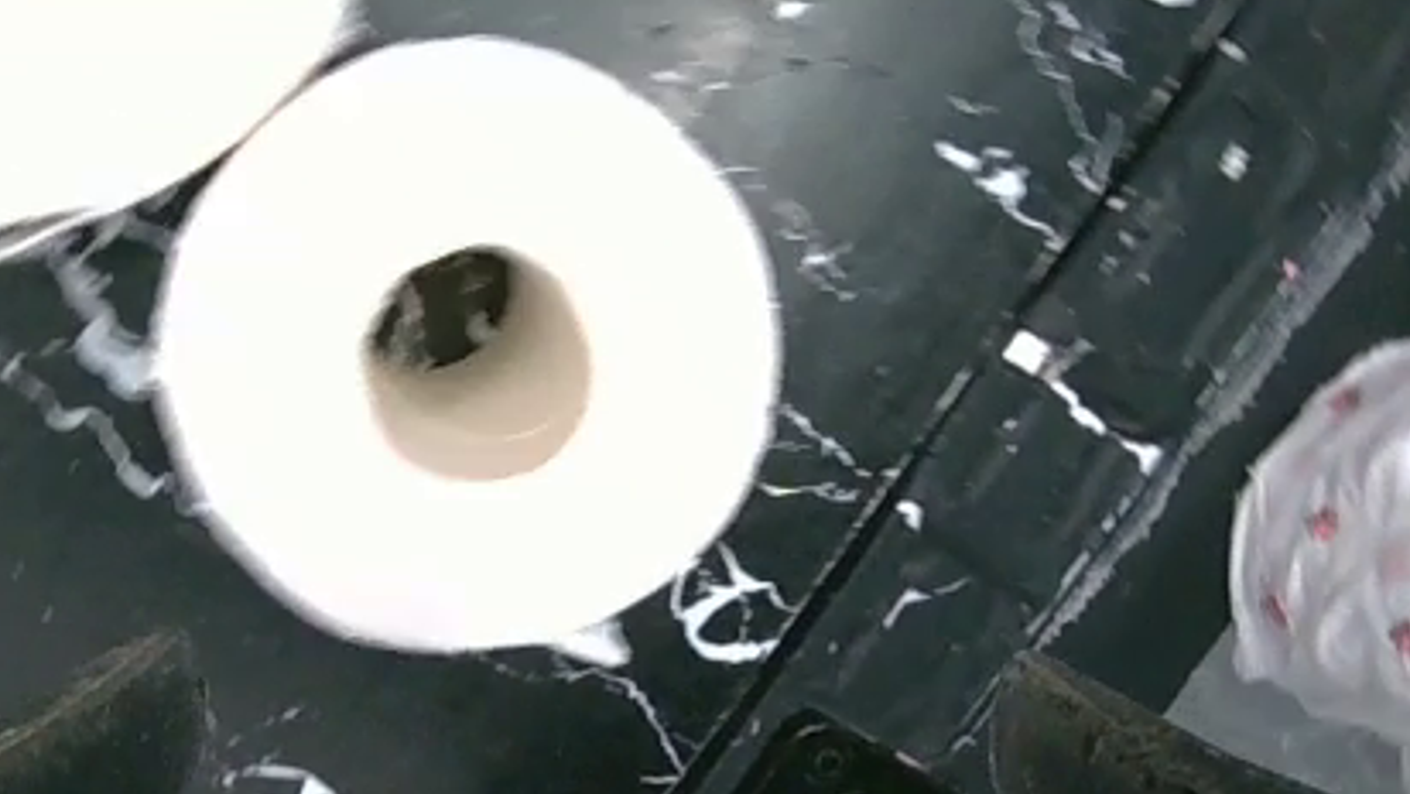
Operator: Sweeping your eyes across from the right edge, would the white roll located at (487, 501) be seen before or after the midpoint?
Robot: After
Operator: On which side should I place a label so it stays clear of the white roll, right or left?
Robot: Right
